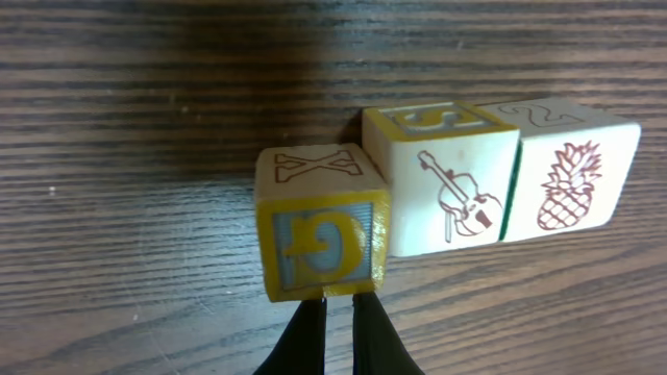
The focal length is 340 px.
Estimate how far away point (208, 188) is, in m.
0.099
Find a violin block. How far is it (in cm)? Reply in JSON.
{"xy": [448, 182], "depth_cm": 7.7}
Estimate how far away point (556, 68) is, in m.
0.100
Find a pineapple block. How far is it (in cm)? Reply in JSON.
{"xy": [568, 171], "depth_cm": 8.0}
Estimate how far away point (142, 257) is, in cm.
10.5
